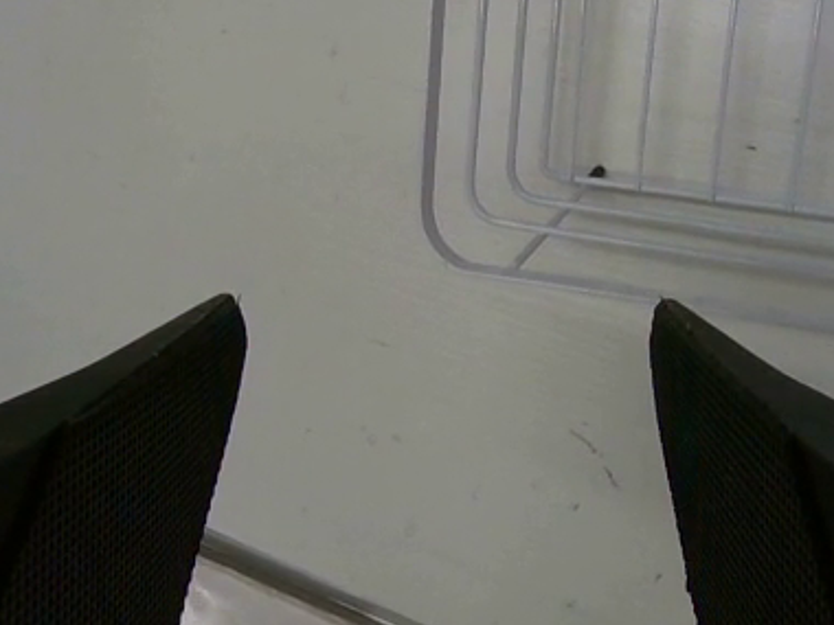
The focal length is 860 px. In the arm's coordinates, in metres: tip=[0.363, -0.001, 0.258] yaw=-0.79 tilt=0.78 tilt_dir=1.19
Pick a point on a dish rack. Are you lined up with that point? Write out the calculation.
Dish rack: at (806, 44)
Spot straight below the gripper: (675, 164)
Error right in the image: about 0.051 m
Error up in the image: about 0.051 m
Image right, in the arm's axes = (cos(yaw), sin(yaw)) = (cos(-0.79), sin(-0.79)) = (0.704, -0.710)
Image up, in the arm's axes = (-sin(yaw), cos(yaw)) = (0.710, 0.704)
Move = error right * image right + error up * image up = 0.051 * (0.704, -0.710) + 0.051 * (0.710, 0.704) = (0.072, 0.000) m
Goal = tip + move = (0.363, -0.001) + (0.072, 0.000) = (0.435, -0.001) m
Distance to move = sqrt(0.072^2 + 0.000^2) = 0.072 m
Lined up (within 0.02 m)? 0.072 >= 0.02, so no
